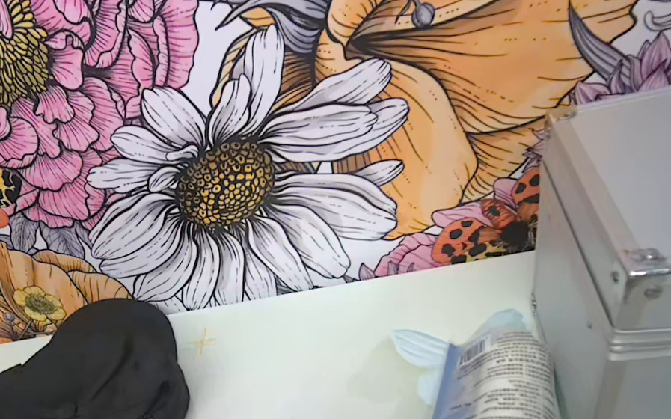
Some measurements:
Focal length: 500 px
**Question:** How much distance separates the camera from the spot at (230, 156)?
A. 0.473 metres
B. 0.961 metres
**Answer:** A

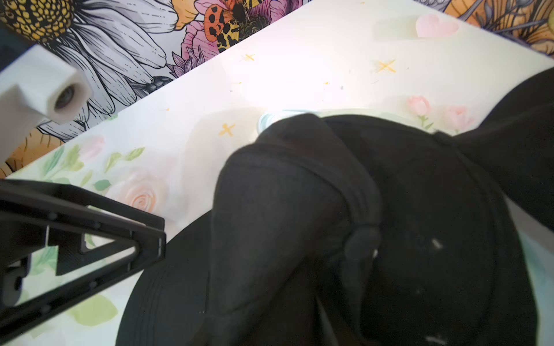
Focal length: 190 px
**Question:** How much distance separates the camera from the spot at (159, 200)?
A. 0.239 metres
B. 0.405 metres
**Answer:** A

